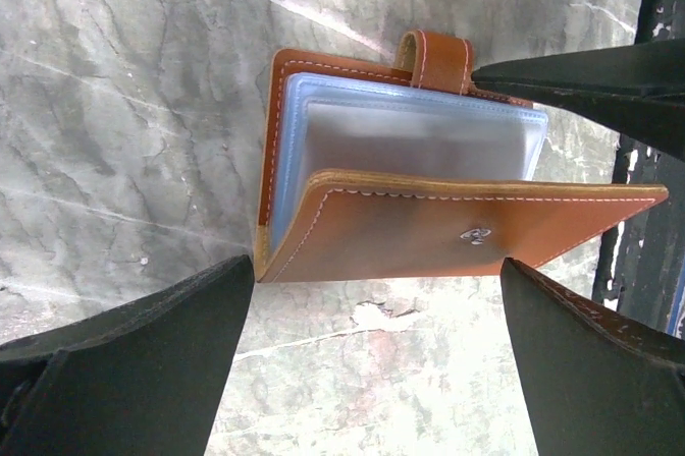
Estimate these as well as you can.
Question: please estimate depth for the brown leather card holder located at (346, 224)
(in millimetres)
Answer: 103 mm.

